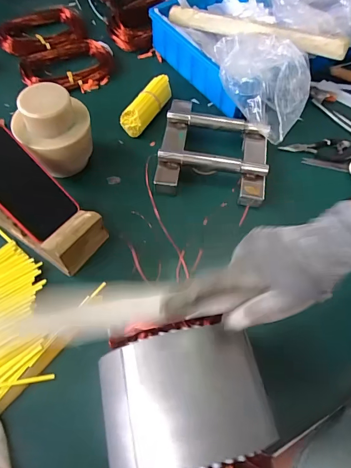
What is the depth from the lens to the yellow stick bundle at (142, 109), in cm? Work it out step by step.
Edges: (169, 79), (124, 131)
True span across the view ≈ 12.7 cm
Apparent span = sqrt((169 - 124)^2 + (131 - 79)^2) = 69 px
Focal length ≈ 350 px
Depth = focal length * true span / apparent span = 350 * 12.7 / 69 = 64.4 cm
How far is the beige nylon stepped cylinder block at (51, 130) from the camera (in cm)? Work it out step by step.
Edges: (21, 90), (88, 161)
True span across the view ≈ 14.8 cm
Apparent span = sqrt((88 - 21)^2 + (161 - 90)^2) = 98 px
Depth = focal length * true span / apparent span = 350 * 14.8 / 98 = 52.9 cm
